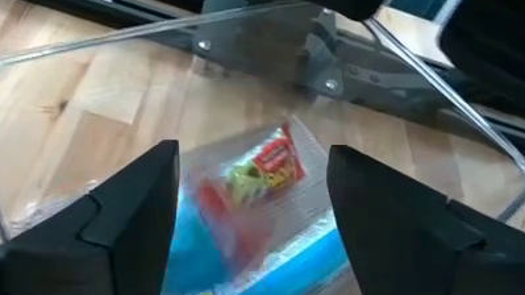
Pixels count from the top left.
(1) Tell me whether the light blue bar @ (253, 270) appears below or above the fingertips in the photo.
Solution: below
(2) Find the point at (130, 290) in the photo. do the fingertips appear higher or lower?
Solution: higher
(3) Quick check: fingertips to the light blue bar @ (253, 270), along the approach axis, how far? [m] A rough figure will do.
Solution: 0.08
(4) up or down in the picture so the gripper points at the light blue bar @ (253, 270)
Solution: down
